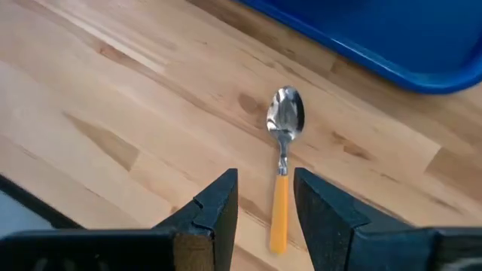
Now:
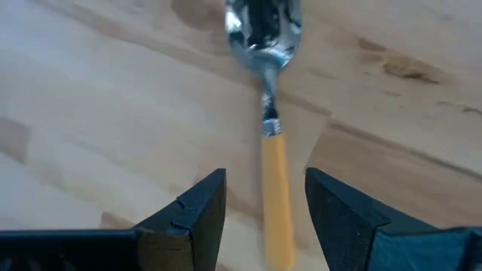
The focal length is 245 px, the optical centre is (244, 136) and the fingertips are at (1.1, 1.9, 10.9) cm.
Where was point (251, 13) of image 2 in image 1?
[278, 109]
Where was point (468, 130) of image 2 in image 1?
[383, 186]
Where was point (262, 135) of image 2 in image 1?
[277, 175]
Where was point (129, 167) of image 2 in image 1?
[195, 182]
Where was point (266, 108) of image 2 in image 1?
[281, 160]
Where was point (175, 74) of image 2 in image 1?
[233, 134]
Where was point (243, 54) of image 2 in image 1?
[273, 130]
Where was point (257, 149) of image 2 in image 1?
[273, 181]
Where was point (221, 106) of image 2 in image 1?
[256, 155]
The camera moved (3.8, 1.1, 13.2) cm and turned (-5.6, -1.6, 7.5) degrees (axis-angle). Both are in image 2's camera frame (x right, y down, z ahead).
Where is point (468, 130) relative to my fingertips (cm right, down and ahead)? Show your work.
In image 1: (383, 186)
Lens distortion: small
Corrected for the turn = (383, 186) rotated by (5.6, 1.6, -7.5) degrees = (394, 143)
Shift in x = 394 - 468 = -74 px
Pixels from centre = 394 - 244 = 150 px
Depth = (focal length * move right - pixels from centre * move ahead) / shift = (245 * 3.8 - 150 * 13.2) / (-74) = (931 - 1980) / (-74) = -1049 / (-74) = 14.2 cm
Right of the camera: about 13.2 cm
Down from the camera: about -0.3 cm
Offset = (right, down, depth) - fingertips = (13.2, -0.3, 14.2) - (1.1, 1.9, 10.9) = (12.1, -2.2, 3.3) cm
Between the fingers? no
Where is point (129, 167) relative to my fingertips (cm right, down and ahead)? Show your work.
In image 1: (195, 182)
Lens distortion: small
Corrected for the turn = (195, 182) rotated by (5.6, 1.6, -7.5) degrees = (207, 163)
Shift in x = 207 - 129 = 78 px
Pixels from centre = 207 - 244 = -37 px
Depth = (focal length * move right - pixels from centre * move ahead) / shift = (245 * 3.8 - (-37) * 13.2) / 78 = (931 - (-488.4)) / 78 = 1419.4 / 78 = 18.2 cm
Right of the camera = (x - centre x) * depth / focal length = (129 - 244) * 18.2 / 245 = -8.5 cm
Down from the camera = (y - centre y) * depth / focal length = (167 - 136) * 18.2 / 245 = 2.3 cm
Offset = (right, down, depth) - fingertips = (-8.5, 2.3, 18.2) - (1.1, 1.9, 10.9) = (-9.6, 0.4, 7.3) cm
Between the fingers? no
